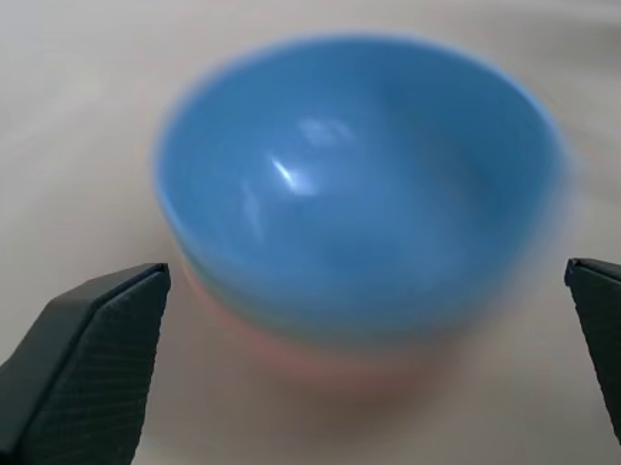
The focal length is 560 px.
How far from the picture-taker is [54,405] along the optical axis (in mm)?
61

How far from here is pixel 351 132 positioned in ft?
0.80

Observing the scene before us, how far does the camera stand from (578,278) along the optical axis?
9.6cm

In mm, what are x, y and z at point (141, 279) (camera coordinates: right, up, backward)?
(-27, -8, -91)

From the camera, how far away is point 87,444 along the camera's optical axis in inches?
2.70

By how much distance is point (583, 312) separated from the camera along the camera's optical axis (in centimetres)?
9.6

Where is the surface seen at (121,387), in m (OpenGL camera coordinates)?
(-0.027, -0.022, -0.079)

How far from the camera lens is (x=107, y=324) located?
0.246 ft

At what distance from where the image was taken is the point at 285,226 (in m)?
0.24

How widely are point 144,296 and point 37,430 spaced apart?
0.03 m

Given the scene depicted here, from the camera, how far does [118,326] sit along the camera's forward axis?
0.08 metres

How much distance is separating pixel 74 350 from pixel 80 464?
1.4cm

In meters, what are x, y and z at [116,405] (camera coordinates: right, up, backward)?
(-0.027, -0.024, -0.077)

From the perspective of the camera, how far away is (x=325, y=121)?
243 millimetres
